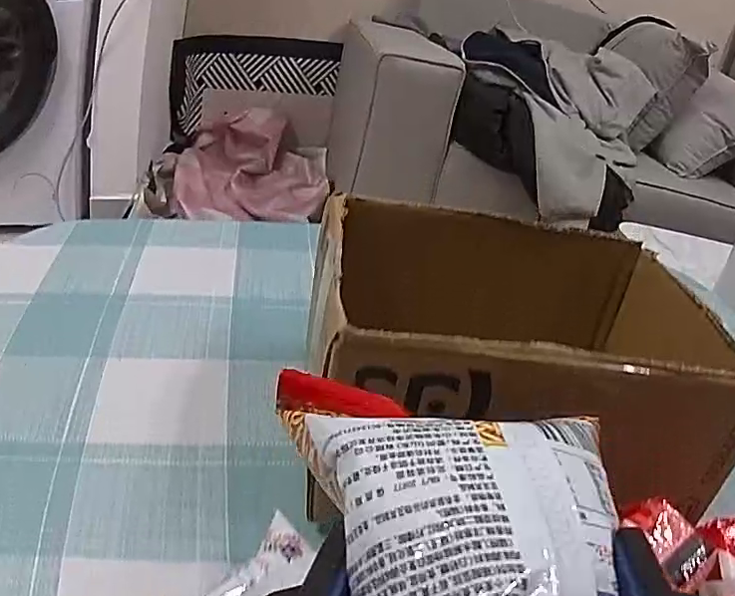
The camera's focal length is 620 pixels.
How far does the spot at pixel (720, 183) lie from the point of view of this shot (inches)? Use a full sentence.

The spot at pixel (720, 183) sits 79.3 inches from the camera.

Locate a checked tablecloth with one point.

(56, 405)

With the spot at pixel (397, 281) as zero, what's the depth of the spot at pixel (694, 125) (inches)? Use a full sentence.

The distance from the camera to the spot at pixel (694, 125) minus the distance to the spot at pixel (397, 281) comes out to 59.8 inches.

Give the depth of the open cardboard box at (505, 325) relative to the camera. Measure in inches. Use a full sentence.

The camera depth at the open cardboard box at (505, 325) is 18.2 inches.

